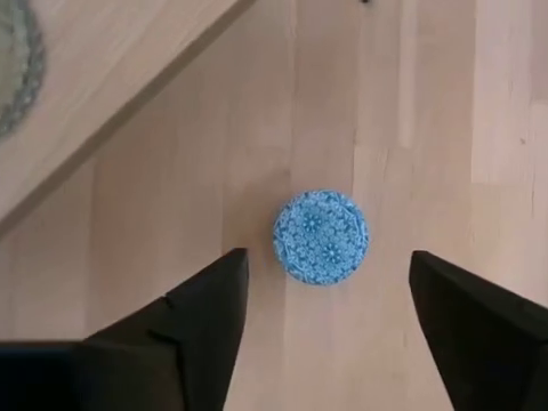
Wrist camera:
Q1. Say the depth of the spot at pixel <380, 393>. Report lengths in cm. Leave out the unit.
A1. 27.6

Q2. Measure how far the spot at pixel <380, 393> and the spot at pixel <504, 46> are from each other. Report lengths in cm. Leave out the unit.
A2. 29.1

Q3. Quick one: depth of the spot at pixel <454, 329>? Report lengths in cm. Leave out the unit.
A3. 8.0

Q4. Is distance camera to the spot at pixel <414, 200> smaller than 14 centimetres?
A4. no

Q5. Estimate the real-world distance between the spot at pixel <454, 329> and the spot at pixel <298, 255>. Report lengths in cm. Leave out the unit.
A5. 15.8

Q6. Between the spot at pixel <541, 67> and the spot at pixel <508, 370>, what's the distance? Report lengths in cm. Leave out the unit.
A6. 31.9

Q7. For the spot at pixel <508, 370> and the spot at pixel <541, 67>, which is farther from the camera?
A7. spot at pixel <541, 67>

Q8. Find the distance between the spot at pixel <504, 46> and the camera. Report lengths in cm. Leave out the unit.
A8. 28.5

